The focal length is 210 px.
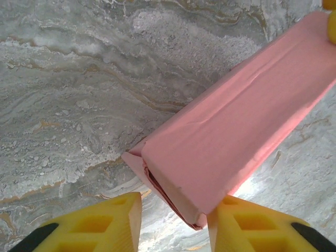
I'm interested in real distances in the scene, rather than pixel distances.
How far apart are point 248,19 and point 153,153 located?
0.767 feet

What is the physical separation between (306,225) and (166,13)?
21.5cm

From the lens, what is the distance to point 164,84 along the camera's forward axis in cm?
20.7

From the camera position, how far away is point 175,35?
21.4 centimetres

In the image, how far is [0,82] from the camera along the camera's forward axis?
16.2 centimetres

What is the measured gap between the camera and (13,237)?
15.9 cm

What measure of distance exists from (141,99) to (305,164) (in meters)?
0.22

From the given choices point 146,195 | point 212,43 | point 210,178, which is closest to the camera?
point 210,178

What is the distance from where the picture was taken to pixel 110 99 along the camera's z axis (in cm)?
18.9

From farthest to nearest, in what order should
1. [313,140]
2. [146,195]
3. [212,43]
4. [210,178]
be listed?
1. [313,140]
2. [212,43]
3. [146,195]
4. [210,178]

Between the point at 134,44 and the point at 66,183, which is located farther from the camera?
the point at 134,44

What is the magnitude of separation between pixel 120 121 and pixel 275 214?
151mm

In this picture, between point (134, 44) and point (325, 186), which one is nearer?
point (134, 44)

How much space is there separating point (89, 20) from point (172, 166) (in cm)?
17.1

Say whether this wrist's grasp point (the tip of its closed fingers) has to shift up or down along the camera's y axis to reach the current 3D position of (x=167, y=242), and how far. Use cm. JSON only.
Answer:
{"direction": "down", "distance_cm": 7.7}

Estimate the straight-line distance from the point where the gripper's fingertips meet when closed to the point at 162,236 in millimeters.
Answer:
125

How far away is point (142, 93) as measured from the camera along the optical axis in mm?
199

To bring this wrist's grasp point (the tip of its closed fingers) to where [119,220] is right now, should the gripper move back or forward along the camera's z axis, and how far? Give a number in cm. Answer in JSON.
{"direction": "back", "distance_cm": 2.8}

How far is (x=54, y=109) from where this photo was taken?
0.570ft

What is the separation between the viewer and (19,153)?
16.4 centimetres

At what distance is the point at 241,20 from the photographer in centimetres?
24.3

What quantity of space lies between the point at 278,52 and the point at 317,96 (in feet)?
0.11

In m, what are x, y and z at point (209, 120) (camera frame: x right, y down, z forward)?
(0.018, -0.003, 0.095)

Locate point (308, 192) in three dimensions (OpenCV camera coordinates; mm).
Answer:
(175, 84, 259)

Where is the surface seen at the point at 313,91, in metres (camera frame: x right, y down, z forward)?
(0.070, -0.017, 0.099)

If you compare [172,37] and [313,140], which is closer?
[172,37]

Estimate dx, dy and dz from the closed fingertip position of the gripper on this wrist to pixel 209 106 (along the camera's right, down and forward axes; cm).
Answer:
(1.7, -4.4, 0.6)
